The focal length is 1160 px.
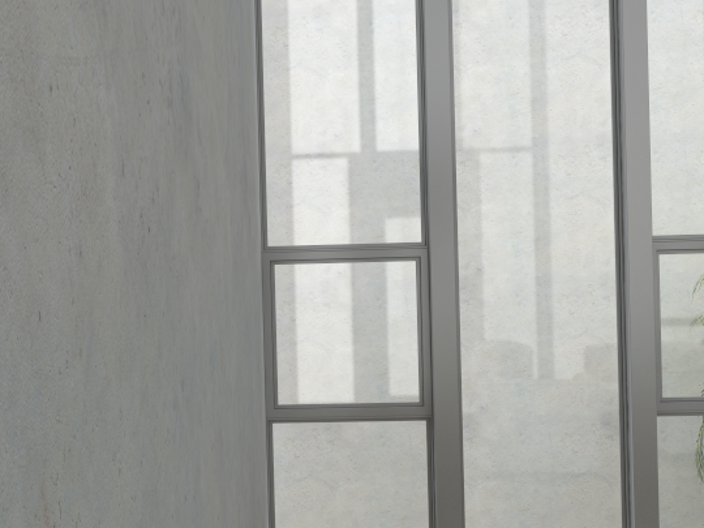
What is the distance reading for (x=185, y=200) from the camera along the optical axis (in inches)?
91.8

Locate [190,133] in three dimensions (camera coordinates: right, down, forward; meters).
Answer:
(-0.35, -0.28, 2.47)

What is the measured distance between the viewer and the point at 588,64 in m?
5.64

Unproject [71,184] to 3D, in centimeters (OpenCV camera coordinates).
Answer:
(-30, -9, 122)

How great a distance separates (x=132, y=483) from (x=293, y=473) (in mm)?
4095

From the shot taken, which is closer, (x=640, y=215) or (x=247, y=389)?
(x=247, y=389)

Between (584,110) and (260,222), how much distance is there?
1636 mm

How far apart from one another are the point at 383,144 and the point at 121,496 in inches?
167

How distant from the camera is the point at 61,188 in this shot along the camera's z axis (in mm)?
1177

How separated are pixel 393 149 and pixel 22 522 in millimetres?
4723

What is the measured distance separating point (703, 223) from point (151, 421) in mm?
4379

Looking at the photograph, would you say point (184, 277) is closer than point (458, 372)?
Yes

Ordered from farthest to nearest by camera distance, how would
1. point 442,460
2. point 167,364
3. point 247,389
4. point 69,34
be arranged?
point 442,460, point 247,389, point 167,364, point 69,34

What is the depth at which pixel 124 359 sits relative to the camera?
5.03ft

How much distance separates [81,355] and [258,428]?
145 inches

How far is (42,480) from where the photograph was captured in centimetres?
106

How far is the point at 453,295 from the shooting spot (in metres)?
5.51

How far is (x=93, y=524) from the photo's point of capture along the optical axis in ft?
4.24

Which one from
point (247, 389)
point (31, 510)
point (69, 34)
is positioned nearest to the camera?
point (31, 510)

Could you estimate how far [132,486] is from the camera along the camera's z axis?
5.15ft

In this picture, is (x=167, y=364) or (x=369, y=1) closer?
(x=167, y=364)

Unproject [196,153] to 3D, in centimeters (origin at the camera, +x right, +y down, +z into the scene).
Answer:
(-35, -25, 257)

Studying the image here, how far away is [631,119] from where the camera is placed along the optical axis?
5.53m
